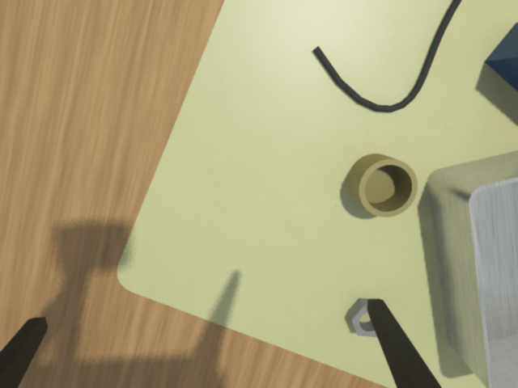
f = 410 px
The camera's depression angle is 76 deg.
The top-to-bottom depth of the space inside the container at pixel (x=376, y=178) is 2.3 centimeters.
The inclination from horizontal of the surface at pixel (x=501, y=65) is 90 deg.
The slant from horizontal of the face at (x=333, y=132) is 0 deg.
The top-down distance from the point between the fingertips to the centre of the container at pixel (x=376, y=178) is 11.0 centimeters.
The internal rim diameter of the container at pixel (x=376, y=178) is 3.2 centimeters.
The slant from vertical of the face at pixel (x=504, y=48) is 0 deg.
